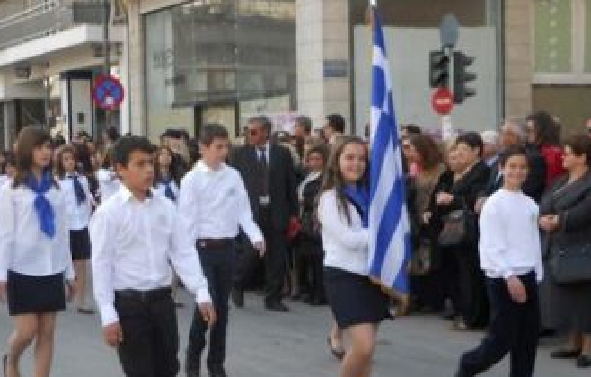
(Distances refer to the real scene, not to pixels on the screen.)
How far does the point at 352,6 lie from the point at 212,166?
40.0ft

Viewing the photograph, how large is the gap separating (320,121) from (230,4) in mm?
4400

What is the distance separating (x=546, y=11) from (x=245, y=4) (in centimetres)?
600

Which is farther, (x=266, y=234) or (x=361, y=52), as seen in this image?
(x=361, y=52)

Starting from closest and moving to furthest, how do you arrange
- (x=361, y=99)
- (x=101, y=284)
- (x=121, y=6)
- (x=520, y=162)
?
1. (x=101, y=284)
2. (x=520, y=162)
3. (x=361, y=99)
4. (x=121, y=6)

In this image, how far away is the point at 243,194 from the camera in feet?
29.7

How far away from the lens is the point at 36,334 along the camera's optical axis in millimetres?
7692

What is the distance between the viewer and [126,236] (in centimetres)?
619

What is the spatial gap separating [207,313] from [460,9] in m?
16.3

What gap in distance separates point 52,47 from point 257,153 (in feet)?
63.7

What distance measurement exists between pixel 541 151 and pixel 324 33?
10396mm

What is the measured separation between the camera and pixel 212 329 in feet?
28.0

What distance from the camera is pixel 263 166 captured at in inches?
496

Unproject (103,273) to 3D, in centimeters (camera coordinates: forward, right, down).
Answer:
(608, -103, 46)

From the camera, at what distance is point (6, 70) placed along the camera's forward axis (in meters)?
36.6

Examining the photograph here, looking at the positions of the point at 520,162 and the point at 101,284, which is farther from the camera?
the point at 520,162

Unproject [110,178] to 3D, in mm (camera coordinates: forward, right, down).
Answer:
(13733, -2244, -120)

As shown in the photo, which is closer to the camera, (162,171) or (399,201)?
(399,201)

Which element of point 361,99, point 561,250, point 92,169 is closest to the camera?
point 561,250

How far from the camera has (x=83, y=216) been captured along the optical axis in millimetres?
12715

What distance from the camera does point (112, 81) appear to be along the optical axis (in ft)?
72.9

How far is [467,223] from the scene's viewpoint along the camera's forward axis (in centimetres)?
1051

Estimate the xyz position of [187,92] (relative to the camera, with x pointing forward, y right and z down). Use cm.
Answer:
(2571, -245, -218)
